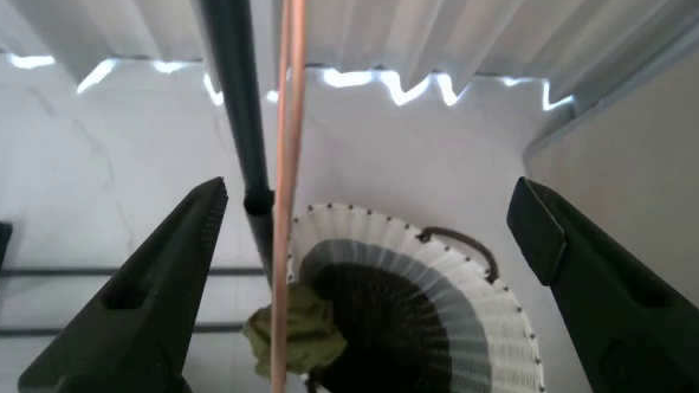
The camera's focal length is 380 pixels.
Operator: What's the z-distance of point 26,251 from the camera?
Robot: The camera is 96.1 cm from point 26,251.
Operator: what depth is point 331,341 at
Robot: 51.8 cm or so.
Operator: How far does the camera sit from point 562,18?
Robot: Somewhere near 111.8 cm.
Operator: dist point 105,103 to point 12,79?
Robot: Best guess: 28.2 cm.
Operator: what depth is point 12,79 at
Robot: Roughly 110.6 cm from the viewpoint.
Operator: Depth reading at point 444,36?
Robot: Maybe 113.1 cm.
